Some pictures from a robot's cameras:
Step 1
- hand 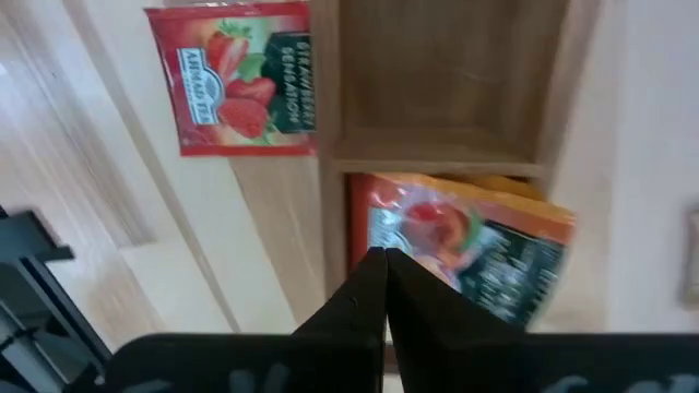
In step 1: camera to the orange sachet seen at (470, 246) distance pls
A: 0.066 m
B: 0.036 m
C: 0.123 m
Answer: C
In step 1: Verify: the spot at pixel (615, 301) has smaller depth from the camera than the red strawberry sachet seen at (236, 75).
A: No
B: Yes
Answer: A
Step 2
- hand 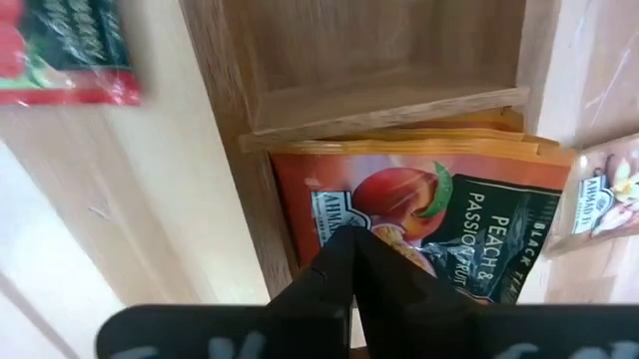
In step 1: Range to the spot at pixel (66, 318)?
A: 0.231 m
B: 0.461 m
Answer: A
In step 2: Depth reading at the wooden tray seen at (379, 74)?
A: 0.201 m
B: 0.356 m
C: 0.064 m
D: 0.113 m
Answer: D
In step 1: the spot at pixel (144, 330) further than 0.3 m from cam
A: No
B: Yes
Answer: A
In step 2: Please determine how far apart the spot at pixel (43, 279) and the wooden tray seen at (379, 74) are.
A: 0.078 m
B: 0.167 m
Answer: B
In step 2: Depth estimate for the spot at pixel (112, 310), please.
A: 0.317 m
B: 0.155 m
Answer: B
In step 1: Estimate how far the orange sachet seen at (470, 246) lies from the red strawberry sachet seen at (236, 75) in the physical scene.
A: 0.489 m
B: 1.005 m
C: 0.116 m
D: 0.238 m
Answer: C
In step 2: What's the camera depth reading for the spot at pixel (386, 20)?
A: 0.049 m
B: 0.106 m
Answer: B
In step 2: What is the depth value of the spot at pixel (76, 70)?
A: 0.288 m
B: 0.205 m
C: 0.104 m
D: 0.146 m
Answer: C
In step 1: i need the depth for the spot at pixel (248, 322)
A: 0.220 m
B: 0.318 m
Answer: A
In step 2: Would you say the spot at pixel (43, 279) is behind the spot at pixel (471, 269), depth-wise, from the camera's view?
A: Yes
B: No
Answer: A
